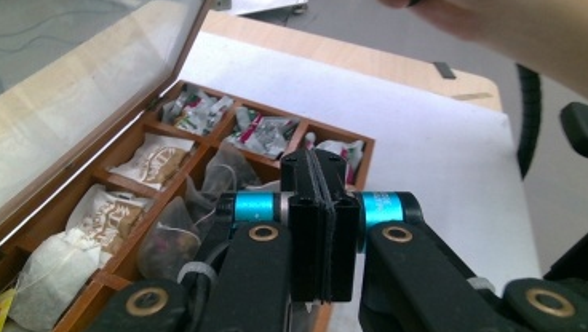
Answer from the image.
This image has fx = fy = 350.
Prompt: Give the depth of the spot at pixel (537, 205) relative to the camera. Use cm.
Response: I'd say 127.9 cm.

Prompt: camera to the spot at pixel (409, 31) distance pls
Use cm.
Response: 212.2 cm.

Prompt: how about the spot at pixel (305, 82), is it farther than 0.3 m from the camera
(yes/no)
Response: Yes.

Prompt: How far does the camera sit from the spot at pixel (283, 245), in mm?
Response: It's 71 mm away.

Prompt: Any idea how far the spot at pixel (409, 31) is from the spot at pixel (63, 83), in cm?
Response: The distance is about 224.8 cm.

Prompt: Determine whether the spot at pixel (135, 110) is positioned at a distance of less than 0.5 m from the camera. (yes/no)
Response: Yes.

